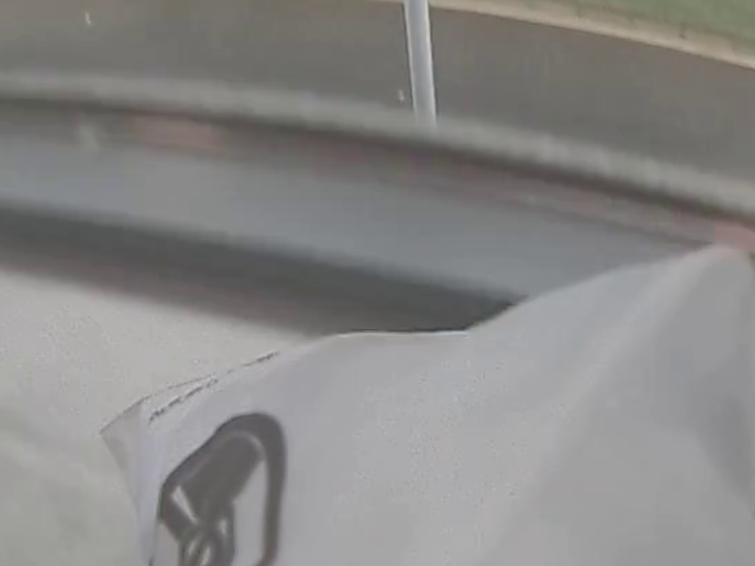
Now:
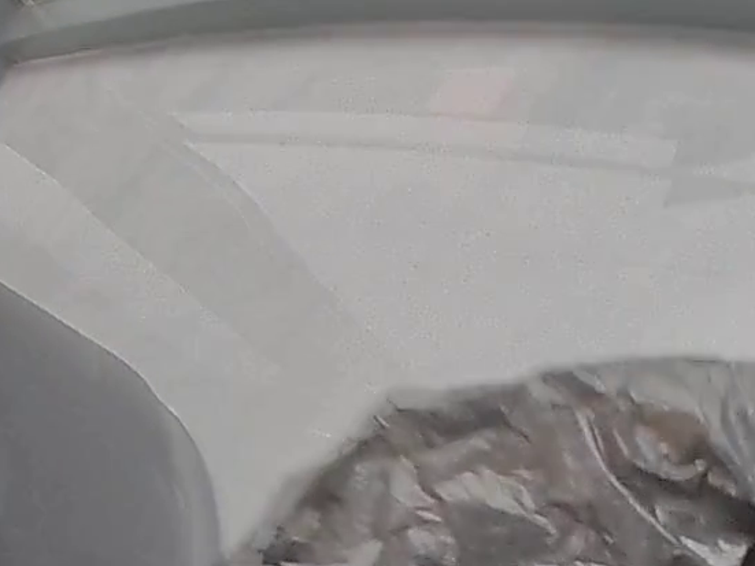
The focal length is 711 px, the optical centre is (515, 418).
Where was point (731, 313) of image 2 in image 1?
out of view
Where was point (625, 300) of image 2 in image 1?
out of view
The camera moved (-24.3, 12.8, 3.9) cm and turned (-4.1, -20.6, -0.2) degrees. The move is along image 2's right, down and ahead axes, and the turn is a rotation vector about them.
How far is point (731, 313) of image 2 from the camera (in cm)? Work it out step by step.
Match in image 1: out of view, so can't triangulate
Estimated depth ≈ 35.5 cm
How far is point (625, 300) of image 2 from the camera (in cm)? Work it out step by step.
Match in image 1: out of view, so can't triangulate
Estimated depth ≈ 37.7 cm
